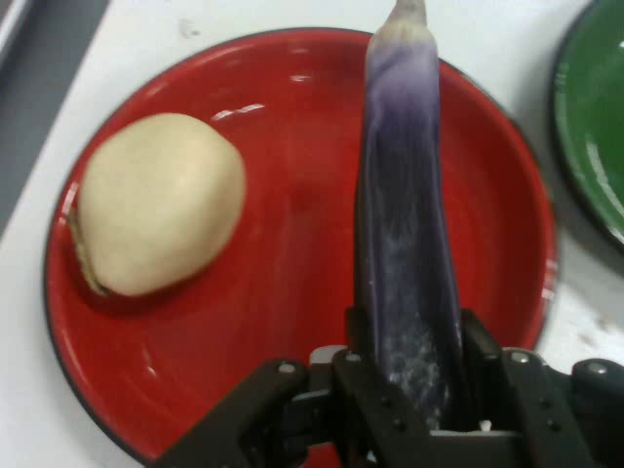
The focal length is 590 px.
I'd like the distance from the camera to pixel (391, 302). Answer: 16.5 centimetres
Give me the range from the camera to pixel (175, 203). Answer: 25.9 centimetres
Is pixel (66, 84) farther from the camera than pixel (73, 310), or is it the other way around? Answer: Pixel (66, 84)
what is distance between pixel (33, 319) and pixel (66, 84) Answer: 14.7 centimetres
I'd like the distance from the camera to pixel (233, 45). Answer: 32.2 centimetres
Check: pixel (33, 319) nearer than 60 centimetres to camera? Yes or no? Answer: Yes
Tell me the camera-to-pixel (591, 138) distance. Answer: 31.9 centimetres
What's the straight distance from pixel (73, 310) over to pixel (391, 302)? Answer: 18.1 centimetres
